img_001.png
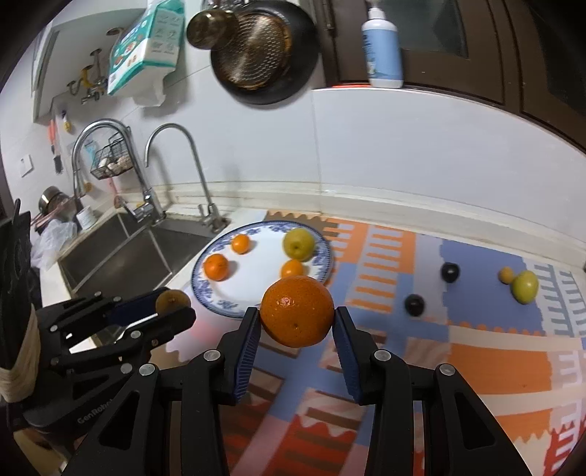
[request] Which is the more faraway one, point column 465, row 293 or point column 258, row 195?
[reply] Point column 258, row 195.
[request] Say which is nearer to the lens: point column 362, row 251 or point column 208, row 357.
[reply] Point column 208, row 357.
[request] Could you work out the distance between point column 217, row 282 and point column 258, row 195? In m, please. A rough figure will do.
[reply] 0.25 m.
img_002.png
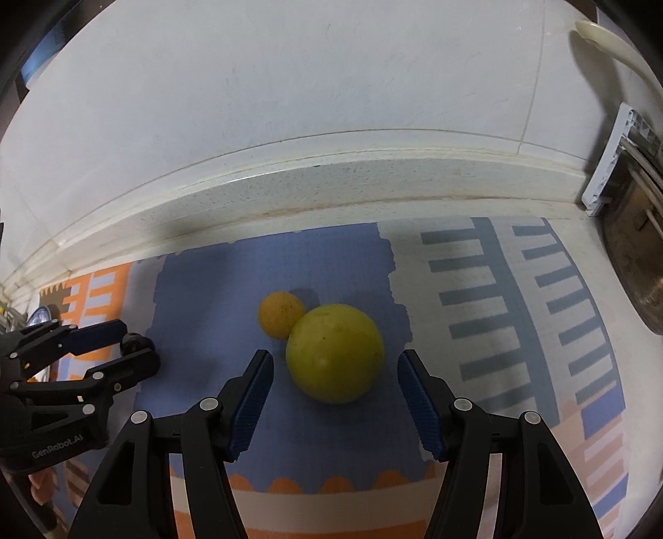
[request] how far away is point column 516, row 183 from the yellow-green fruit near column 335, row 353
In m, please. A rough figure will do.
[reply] 0.24 m.
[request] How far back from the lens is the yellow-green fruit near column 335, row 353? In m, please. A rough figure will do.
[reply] 0.10 m.
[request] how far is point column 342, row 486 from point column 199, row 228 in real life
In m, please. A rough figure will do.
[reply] 0.24 m.
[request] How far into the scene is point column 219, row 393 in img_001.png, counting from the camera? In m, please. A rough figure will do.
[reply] 0.06 m.
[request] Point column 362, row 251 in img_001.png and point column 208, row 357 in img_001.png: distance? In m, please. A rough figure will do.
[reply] 0.31 m.
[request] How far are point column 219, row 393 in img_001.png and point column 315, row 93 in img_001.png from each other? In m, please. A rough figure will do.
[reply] 0.42 m.
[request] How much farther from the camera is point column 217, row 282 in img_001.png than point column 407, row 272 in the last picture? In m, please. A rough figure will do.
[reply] 0.16 m.
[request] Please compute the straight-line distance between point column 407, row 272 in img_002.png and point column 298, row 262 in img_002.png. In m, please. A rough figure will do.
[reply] 0.08 m.
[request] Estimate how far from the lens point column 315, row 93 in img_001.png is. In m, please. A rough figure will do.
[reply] 0.32 m.
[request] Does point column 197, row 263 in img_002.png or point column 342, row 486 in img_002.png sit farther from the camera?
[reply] Point column 197, row 263 in img_002.png.
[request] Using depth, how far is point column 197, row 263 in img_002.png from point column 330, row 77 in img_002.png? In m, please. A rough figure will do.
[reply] 0.18 m.
